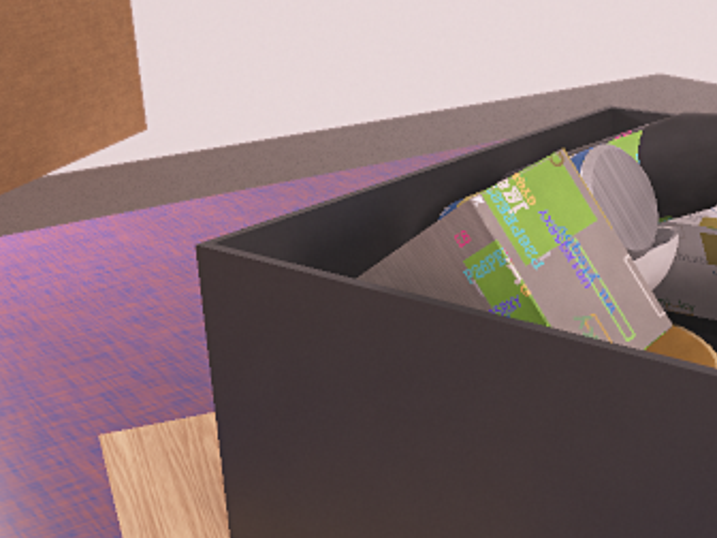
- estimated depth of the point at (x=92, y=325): 97.1 centimetres
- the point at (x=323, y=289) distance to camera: 53.8 centimetres
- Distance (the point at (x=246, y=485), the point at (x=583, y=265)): 23.1 centimetres
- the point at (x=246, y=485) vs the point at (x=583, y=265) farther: the point at (x=246, y=485)
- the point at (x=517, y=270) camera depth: 47.7 centimetres
